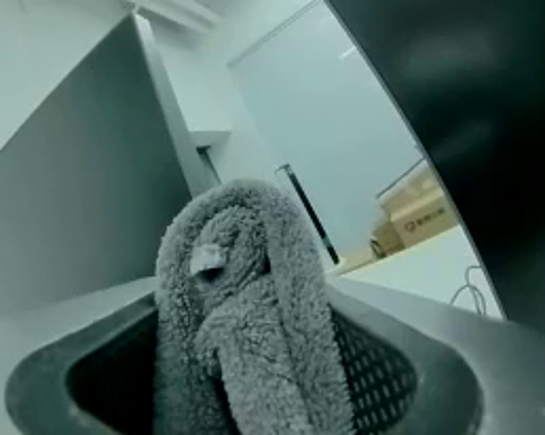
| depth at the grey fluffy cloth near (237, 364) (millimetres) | 77 |
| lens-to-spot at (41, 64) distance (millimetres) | 1338 |
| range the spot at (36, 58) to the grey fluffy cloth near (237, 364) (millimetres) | 1977 |
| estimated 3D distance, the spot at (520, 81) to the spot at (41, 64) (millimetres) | 1980 |
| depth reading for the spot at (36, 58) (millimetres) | 1320 |
